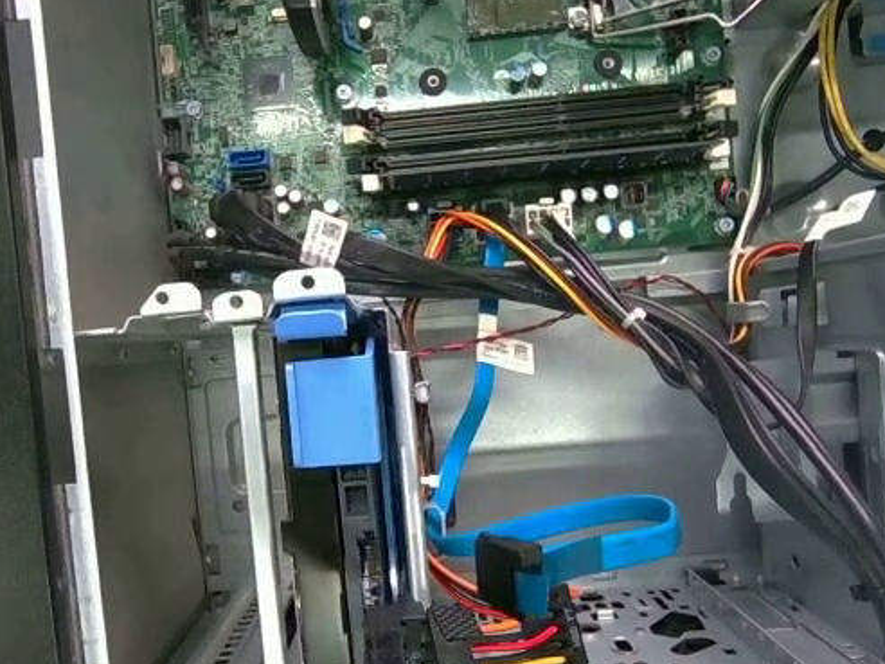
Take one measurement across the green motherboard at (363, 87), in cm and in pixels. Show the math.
Actual size ≈ 24.1 cm
Endpoints: (159, 87), (722, 87)
Size in pixels = 722 - 159 = 563 px
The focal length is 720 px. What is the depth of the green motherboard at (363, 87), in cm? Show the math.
Depth = focal length · actual size / size in pixels = 720 · 24.1 / 563 = 30.8 cm
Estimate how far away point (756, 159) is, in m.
0.30
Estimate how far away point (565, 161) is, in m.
0.28
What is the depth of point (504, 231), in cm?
26.6
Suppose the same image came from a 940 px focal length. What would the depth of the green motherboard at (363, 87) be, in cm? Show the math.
Depth = focal length · actual size / size in pixels = 940 · 24.1 / 563 = 40.2 cm
